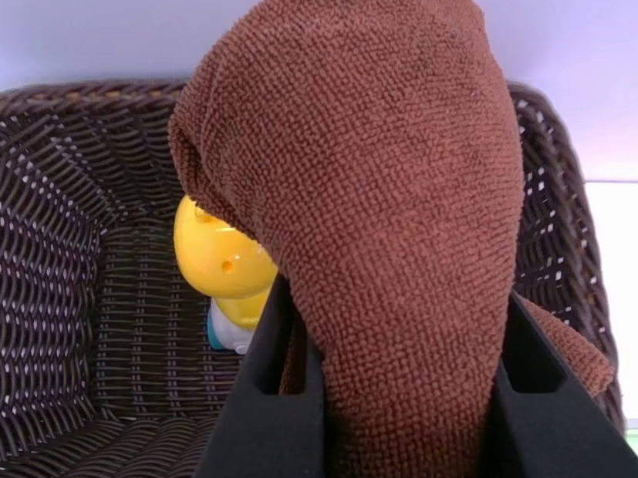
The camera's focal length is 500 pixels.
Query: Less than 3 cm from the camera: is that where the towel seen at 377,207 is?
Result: No
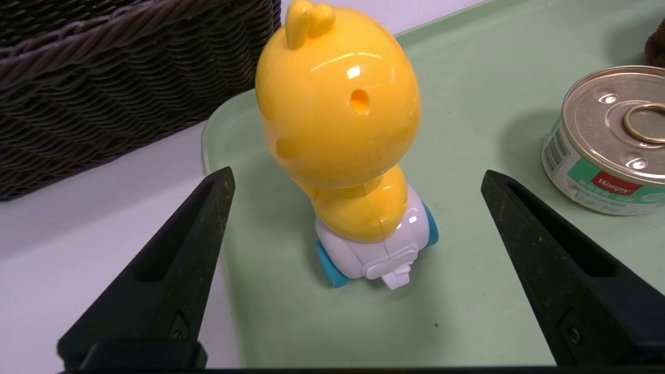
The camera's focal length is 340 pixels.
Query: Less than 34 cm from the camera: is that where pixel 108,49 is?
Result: Yes
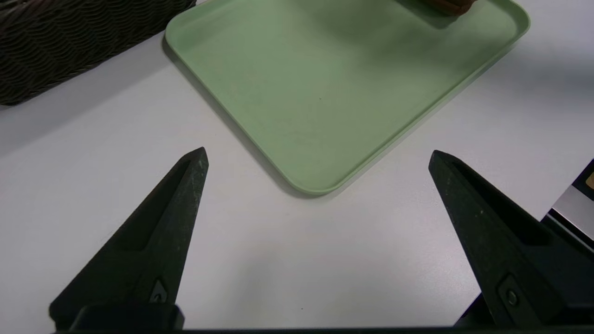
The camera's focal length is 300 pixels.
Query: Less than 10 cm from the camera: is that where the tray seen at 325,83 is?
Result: No
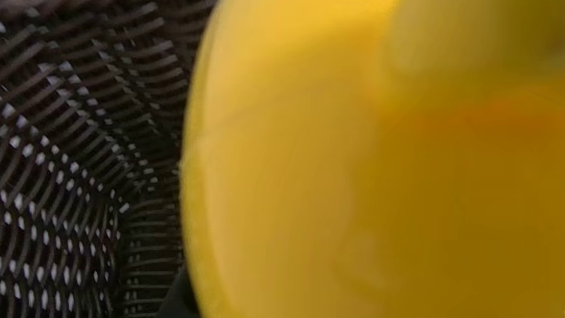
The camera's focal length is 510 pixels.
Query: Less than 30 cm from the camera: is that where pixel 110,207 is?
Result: Yes
